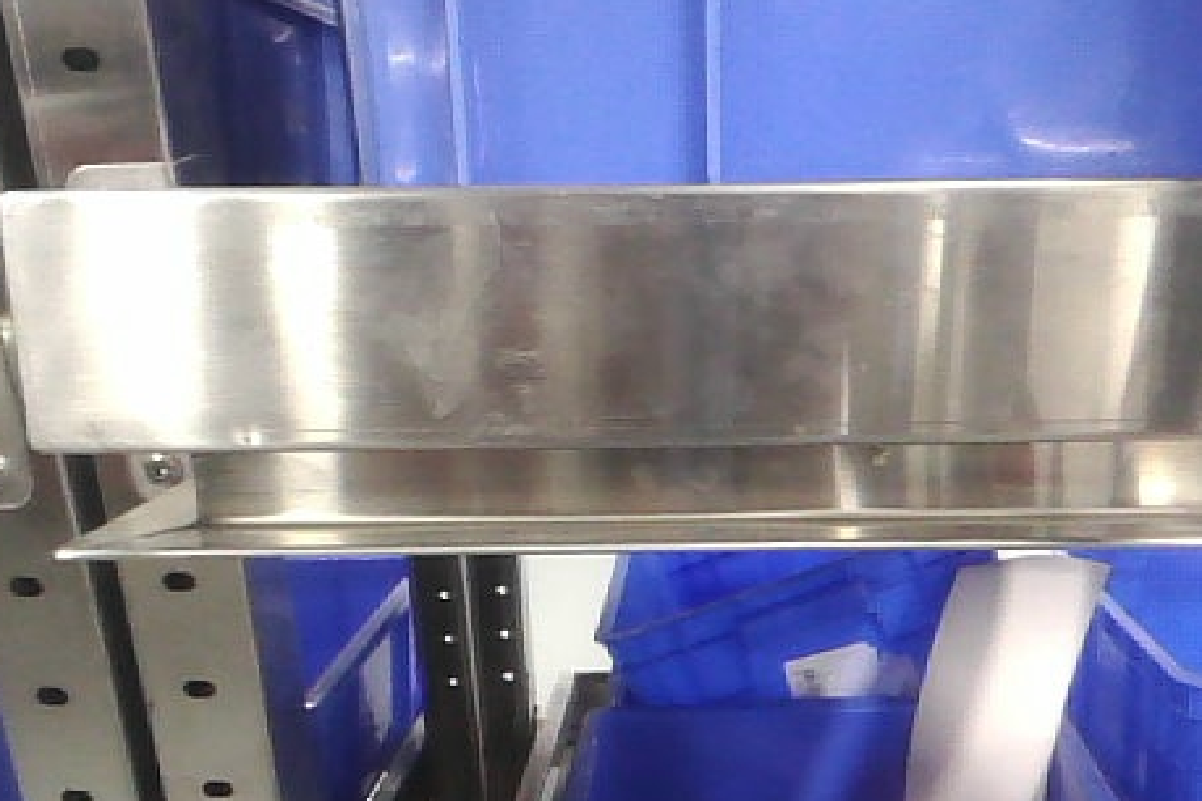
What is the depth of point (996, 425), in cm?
35.0
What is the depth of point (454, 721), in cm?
133.2
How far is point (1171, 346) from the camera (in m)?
0.348
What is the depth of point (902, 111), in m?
0.345
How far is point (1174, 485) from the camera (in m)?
0.388
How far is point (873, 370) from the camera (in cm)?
34.8
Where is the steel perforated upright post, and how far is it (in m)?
(218, 752), 0.551 m
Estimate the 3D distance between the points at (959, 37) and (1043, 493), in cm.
13.1
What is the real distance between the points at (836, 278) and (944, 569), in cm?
65.7
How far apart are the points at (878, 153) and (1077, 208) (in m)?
0.055
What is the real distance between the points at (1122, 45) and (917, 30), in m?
0.055
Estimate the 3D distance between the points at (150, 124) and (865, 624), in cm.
65.4
